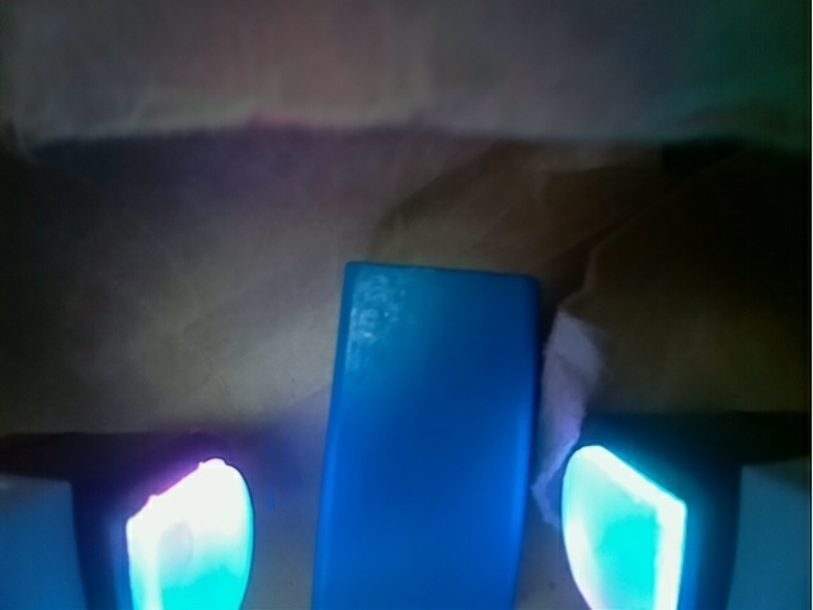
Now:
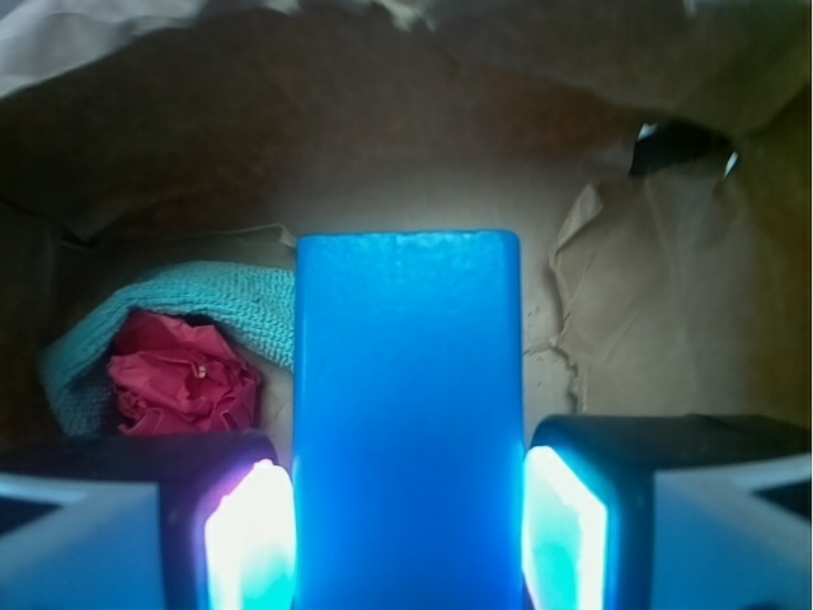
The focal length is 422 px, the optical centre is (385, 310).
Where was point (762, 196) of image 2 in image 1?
out of view
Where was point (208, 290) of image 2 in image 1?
moved
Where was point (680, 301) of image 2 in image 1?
out of view
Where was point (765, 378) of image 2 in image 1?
out of view
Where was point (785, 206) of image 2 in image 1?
out of view
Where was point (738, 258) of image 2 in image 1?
out of view
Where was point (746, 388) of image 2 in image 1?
out of view
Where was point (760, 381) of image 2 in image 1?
out of view
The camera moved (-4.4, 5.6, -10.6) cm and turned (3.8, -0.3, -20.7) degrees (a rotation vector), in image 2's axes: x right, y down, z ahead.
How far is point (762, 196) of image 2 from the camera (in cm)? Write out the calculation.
Same point in image 1: out of view, so can't triangulate
Depth by eye ≈ 13.5 cm
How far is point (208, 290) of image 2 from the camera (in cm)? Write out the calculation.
Same point in image 1: it moved, so can't triangulate
Depth by eye ≈ 13.8 cm
